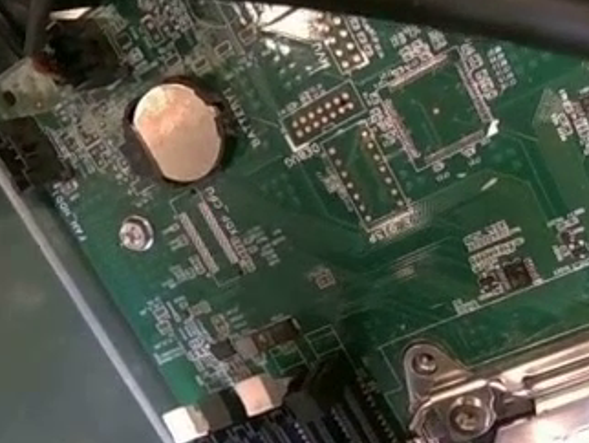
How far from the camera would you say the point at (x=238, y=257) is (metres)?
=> 0.159 m
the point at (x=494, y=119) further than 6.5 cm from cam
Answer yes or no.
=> Yes
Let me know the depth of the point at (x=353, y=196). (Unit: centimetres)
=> 14.6 cm
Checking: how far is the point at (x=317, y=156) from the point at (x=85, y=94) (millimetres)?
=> 53 mm
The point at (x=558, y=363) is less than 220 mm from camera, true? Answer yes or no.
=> Yes
